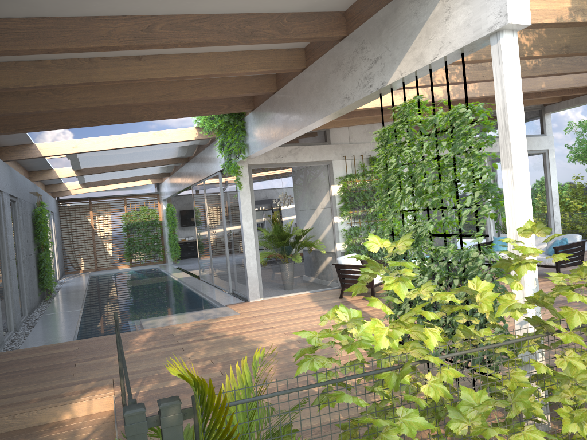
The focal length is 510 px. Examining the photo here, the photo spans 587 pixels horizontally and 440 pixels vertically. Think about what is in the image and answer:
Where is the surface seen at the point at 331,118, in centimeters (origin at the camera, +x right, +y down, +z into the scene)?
(46, -121, 608)

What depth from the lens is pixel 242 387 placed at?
237 cm

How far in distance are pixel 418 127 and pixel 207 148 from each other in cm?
493

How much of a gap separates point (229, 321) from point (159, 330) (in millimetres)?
1095

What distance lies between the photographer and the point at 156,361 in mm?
6084

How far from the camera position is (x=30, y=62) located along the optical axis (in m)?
5.26

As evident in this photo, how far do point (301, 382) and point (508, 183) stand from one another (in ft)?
8.77

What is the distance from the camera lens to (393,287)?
90.2 inches

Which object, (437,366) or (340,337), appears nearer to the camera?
(340,337)

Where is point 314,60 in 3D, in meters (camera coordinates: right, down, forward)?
(0.26, -1.92, 6.10)

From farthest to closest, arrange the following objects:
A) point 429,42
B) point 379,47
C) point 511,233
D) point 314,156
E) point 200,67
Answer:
1. point 314,156
2. point 200,67
3. point 379,47
4. point 429,42
5. point 511,233

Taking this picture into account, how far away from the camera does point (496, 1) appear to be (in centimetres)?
334

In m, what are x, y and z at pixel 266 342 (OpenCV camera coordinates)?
(-0.35, 1.58, 6.52)

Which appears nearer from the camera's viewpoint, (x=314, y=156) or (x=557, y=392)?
(x=557, y=392)

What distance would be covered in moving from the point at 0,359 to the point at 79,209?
622 inches

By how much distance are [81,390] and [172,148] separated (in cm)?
871

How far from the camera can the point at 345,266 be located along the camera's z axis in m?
9.16

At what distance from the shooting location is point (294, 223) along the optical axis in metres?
10.2

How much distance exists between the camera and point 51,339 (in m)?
8.02

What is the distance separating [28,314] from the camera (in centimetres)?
1057

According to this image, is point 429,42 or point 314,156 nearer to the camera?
point 429,42

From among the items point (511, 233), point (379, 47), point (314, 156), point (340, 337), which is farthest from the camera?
point (314, 156)

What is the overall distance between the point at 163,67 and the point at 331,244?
18.7ft
